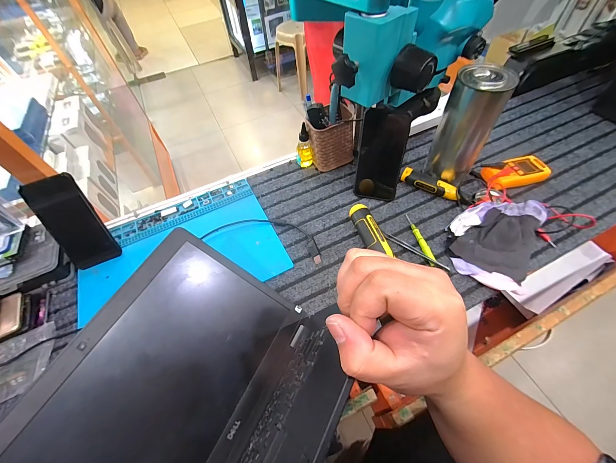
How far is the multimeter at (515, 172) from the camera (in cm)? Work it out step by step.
Opposite edges: (482, 179), (548, 166)
True span: about 13.2 cm
Span in the image = sqrt((548 - 482)^2 + (179 - 166)^2) = 67 px
Focal length: about 270 px
Distance = focal length * true span / span in the image = 270 * 13.2 / 67 = 53.2 cm
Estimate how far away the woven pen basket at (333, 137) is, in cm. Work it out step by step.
Opposite edges: (320, 103), (320, 172)
True span: about 14.3 cm
Span in the image = 172 - 103 = 69 px
Distance = focal length * true span / span in the image = 270 * 14.3 / 69 = 56.0 cm
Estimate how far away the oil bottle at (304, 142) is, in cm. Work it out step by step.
Opposite edges: (302, 122), (305, 168)
True span: about 9.6 cm
Span in the image = sqrt((305 - 302)^2 + (168 - 122)^2) = 46 px
Distance = focal length * true span / span in the image = 270 * 9.6 / 46 = 56.3 cm
